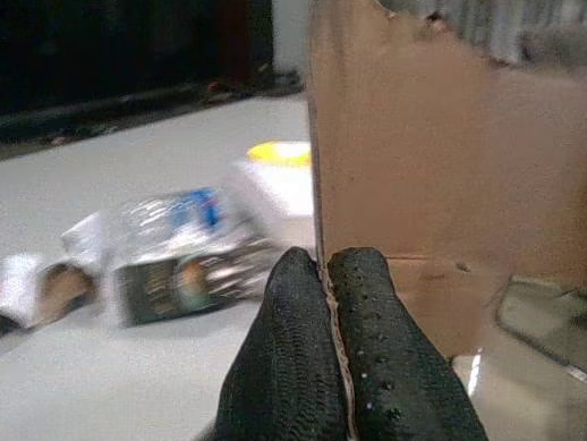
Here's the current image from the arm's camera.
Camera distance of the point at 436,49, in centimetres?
16 centimeters, roughly.
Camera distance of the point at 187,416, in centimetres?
28 centimeters, roughly.
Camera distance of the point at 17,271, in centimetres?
37 centimeters, roughly.
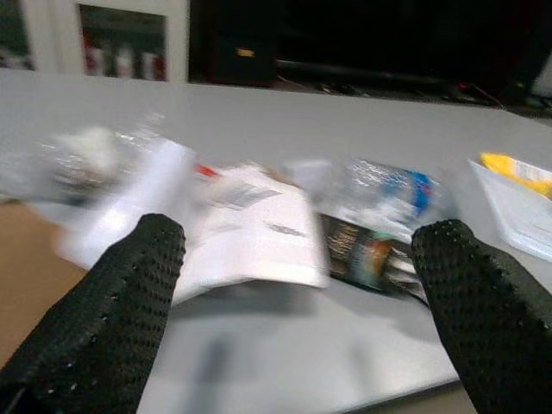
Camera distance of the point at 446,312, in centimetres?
8 centimeters, roughly.
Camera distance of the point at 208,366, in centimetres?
18 centimeters, roughly.
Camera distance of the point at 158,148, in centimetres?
20 centimeters, roughly.
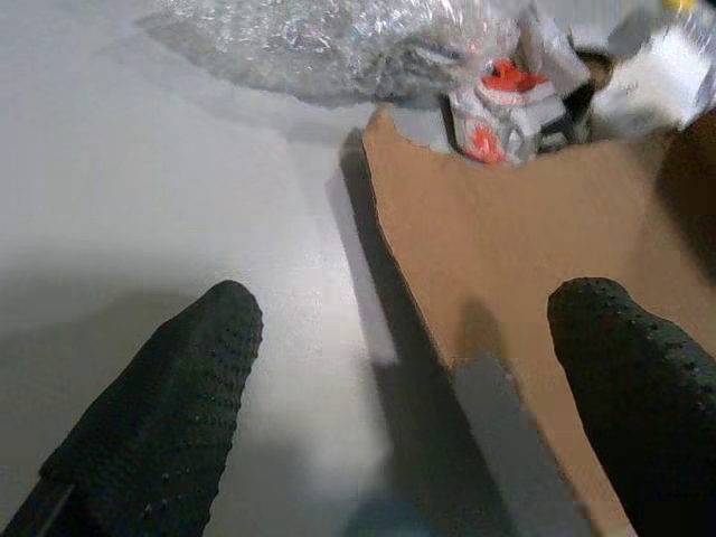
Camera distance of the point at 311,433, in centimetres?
10 centimeters, roughly.
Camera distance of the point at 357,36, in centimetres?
16 centimeters, roughly.
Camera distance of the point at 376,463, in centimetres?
11 centimeters, roughly.
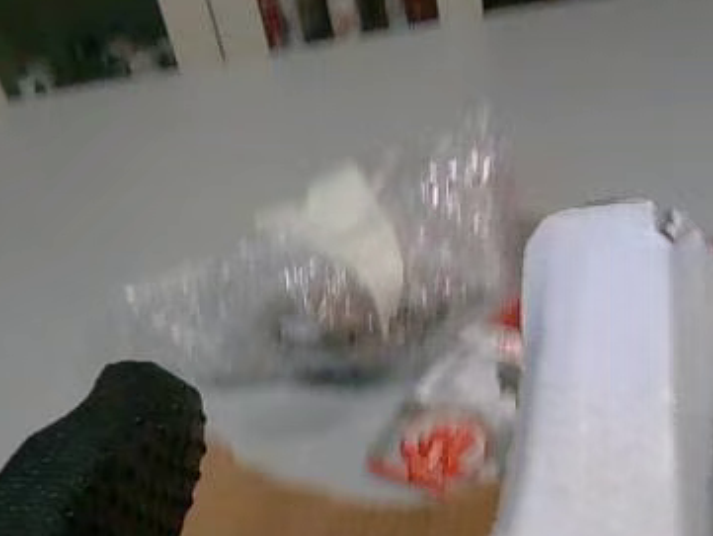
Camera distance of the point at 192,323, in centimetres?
27 centimeters, roughly.
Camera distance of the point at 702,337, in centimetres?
11 centimeters, roughly.
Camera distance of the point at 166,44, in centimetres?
115 centimeters, roughly.
